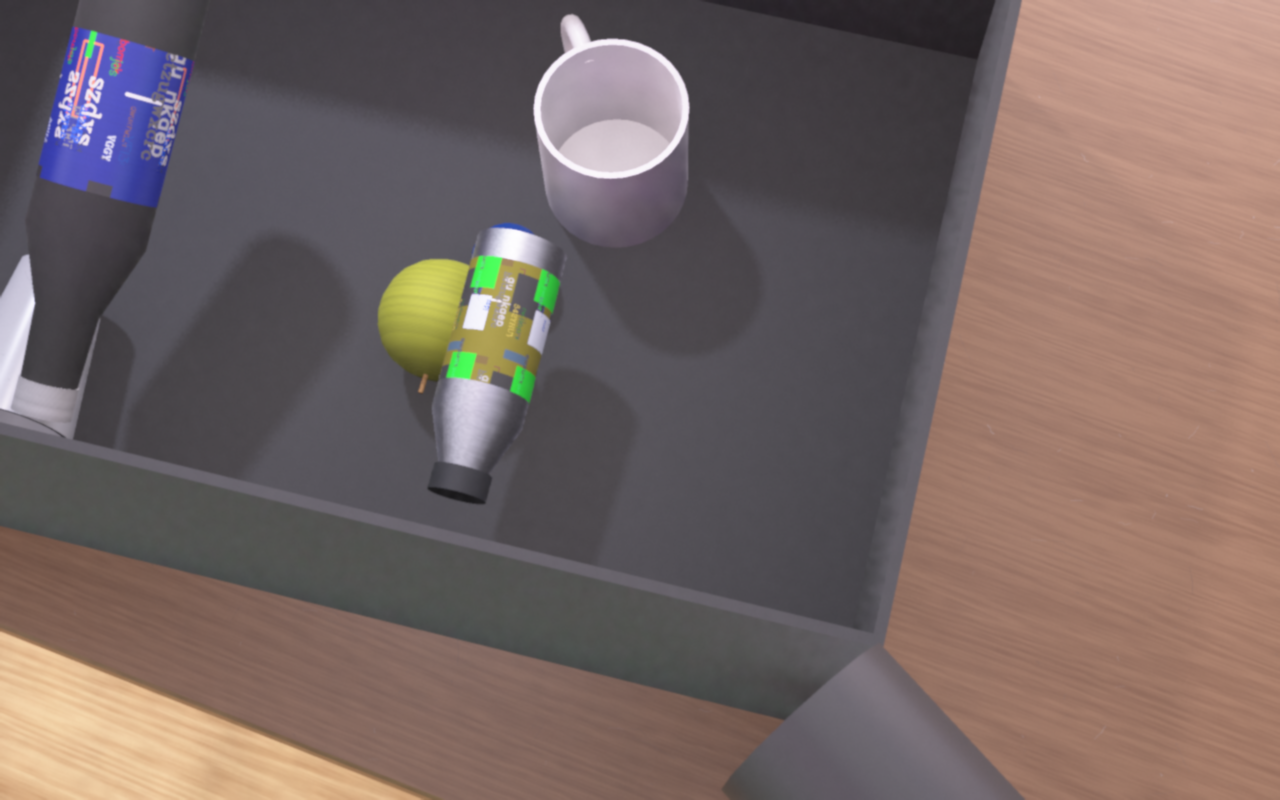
the mug seen at 612,132 camera depth ... 108.5 centimetres
real distance the surface at 64,489 to the mug seen at 612,132 ... 37.3 centimetres
the surface at 314,149 distance to camera ... 109.0 centimetres
